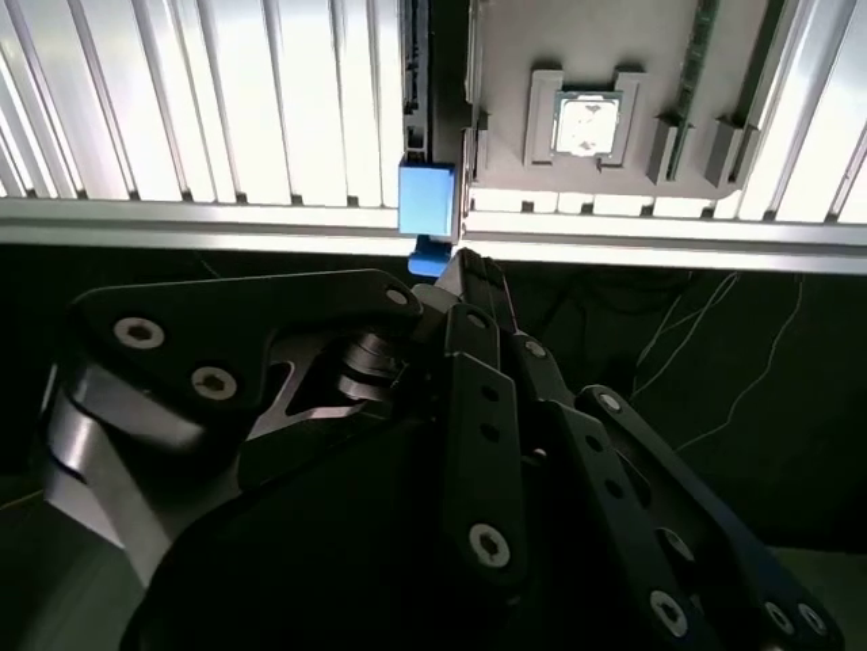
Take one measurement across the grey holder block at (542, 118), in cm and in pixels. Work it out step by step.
Physical size ≈ 5.2 cm
Edge pixels: (537, 164), (548, 71)
Size in the image = √((548 - 537)² + (164 - 71)²) = 94 px
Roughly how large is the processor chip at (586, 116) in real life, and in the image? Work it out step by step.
Physical size ≈ 3.5 cm
Edge pixels: (583, 157), (588, 94)
Size in the image = √((588 - 583)² + (157 - 94)²) = 63 px
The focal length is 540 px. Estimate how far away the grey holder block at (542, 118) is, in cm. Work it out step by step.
Depth = focal length × physical size / size in the image = 540 × 5.2 / 94 = 29.9 cm
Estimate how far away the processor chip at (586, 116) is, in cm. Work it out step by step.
Depth = focal length × physical size / size in the image = 540 × 3.5 / 63 = 30.0 cm
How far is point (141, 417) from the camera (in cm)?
7.0
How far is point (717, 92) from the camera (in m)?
0.305
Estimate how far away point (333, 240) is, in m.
0.385
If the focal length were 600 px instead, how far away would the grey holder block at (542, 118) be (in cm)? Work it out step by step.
Depth = focal length × physical size / size in the image = 600 × 5.2 / 94 = 33.2 cm
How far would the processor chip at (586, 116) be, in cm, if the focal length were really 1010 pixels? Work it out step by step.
Depth = focal length × physical size / size in the image = 1010 × 3.5 / 63 = 56.1 cm
